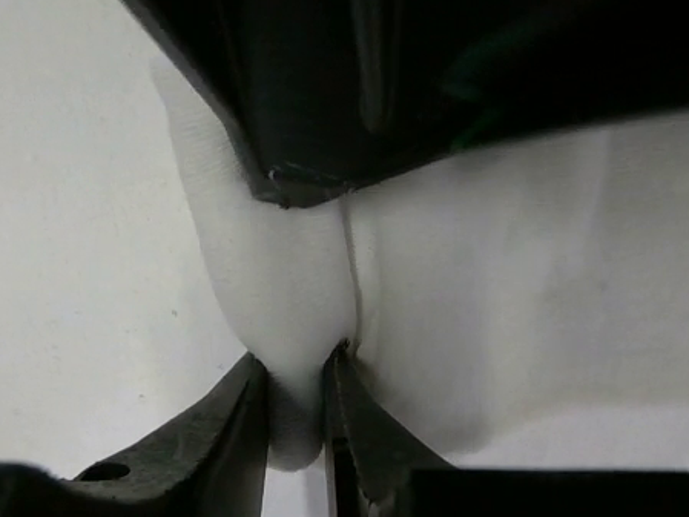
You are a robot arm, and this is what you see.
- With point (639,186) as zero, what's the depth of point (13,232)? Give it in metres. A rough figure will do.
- 0.03 meters
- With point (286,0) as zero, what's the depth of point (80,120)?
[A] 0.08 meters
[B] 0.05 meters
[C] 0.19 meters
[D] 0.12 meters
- [A] 0.08 meters
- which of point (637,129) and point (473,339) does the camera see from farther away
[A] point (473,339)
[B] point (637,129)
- [A] point (473,339)
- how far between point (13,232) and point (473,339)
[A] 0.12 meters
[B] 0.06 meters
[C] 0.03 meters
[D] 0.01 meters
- [A] 0.12 meters
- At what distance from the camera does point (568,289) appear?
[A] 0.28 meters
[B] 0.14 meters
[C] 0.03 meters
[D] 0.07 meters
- [B] 0.14 meters
